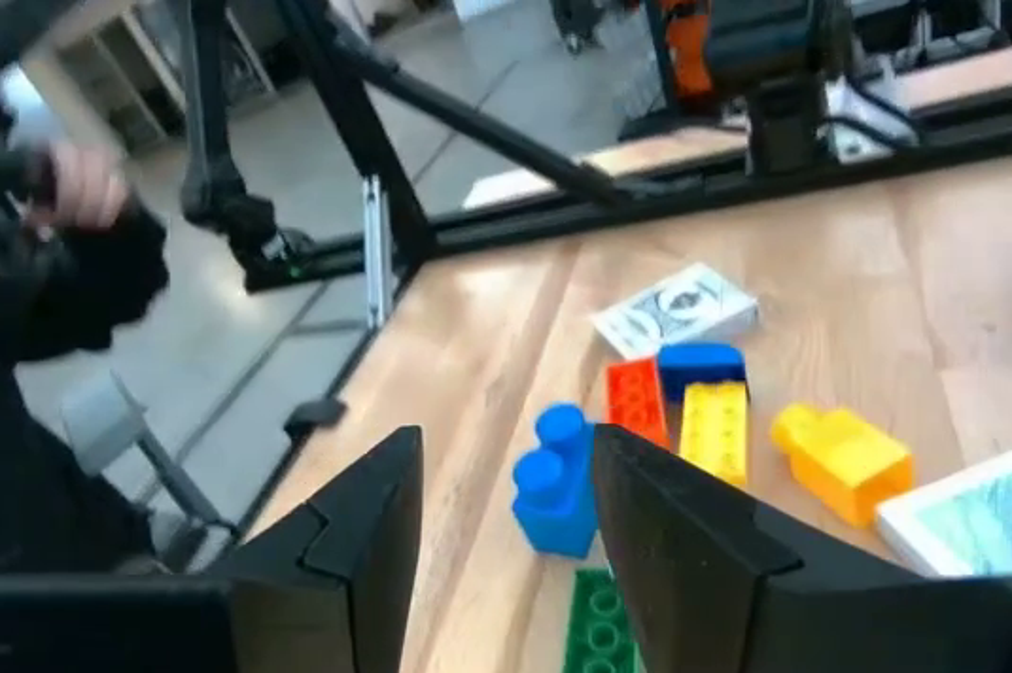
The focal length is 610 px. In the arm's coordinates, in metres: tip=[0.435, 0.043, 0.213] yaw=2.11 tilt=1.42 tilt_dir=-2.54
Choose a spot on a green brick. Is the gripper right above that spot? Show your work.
Green brick: pixel (600, 645)
Spot straight below the gripper: below the picture
Offset right in the picture ≈ -0.012 m
Offset up in the picture ≈ 0.079 m
Picture right, in the arm's axes = (cos(yaw), sin(yaw)) = (cos(2.11), sin(2.11)) = (-0.513, 0.858)
Picture up, in the arm's axes = (-sin(yaw), cos(yaw)) = (-0.858, -0.513)
Move = offset right · picture right + offset up · picture up = -0.012 · (-0.513, 0.858) + 0.079 · (-0.858, -0.513) = (-0.062, -0.051) m
Goal = tip + move = (0.435, 0.043) + (-0.062, -0.051) = (0.373, -0.008) m
Length of the move = √((-0.062)² + (-0.051)²) = 0.080 m
Lined up (within 0.02 m)? 0.080 ≥ 0.02, so no
